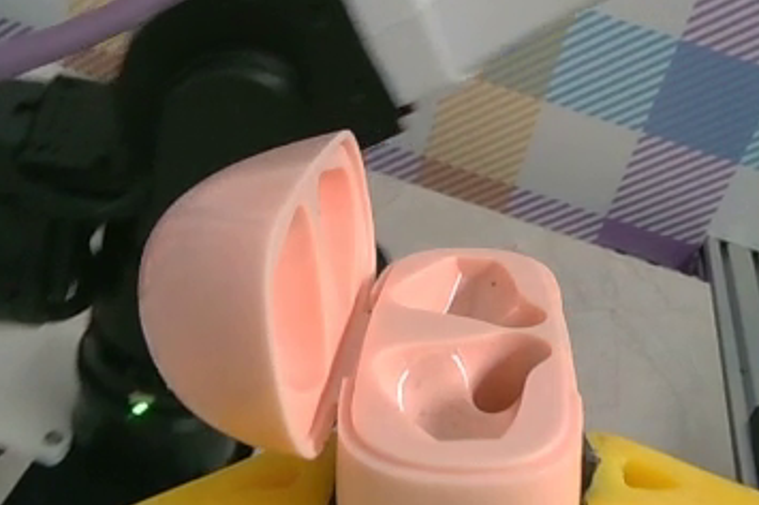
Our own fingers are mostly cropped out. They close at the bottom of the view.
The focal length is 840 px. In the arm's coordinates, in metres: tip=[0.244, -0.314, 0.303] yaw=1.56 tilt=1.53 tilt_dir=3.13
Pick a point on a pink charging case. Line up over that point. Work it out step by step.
Pink charging case: pixel (439, 364)
Spot straight below the gripper: (461, 483)
Error right in the image ≈ -0.007 m
Error up in the image ≈ -0.005 m (measured in the arm's xy plane; from this camera angle, the point appears above the landing spot)
Image right, in the arm's axes = (cos(yaw), sin(yaw)) = (cos(1.56), sin(1.56)) = (0.011, 1.000)
Image up, in the arm's axes = (-sin(yaw), cos(yaw)) = (-1.000, 0.011)
Move = error right × image right + error up × image up = -0.007 × (0.011, 1.000) + (-0.005) × (-1.000, 0.011) = (0.005, -0.007) m
New position = tip + move = (0.244, -0.314) + (0.005, -0.007) = (0.249, -0.321) m
Distance to move = √(0.005² + (-0.007)²) = 0.009 m
Lined up to begin with (within 0.02 m)? 0.009 < 0.02, so yes
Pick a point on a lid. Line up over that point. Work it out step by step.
Lid: pixel (259, 259)
Spot straight below the gripper: (461, 483)
Error right in the image ≈ -0.024 m
Error up in the image ≈ -0.012 m (measured in the arm's xy plane; from this camera angle, the point appears above the landing spot)
Image right, in the arm's axes = (cos(yaw), sin(yaw)) = (cos(1.56), sin(1.56)) = (0.011, 1.000)
Image up, in the arm's axes = (-sin(yaw), cos(yaw)) = (-1.000, 0.011)
Move = error right × image right + error up × image up = -0.024 × (0.011, 1.000) + (-0.012) × (-1.000, 0.011) = (0.012, -0.024) m
New position = tip + move = (0.244, -0.314) + (0.012, -0.024) = (0.256, -0.338) m
Distance to move = √(0.012² + (-0.024)²) = 0.027 m
Lined up to begin with (within 0.02 m)? 0.027 ≥ 0.02, so no
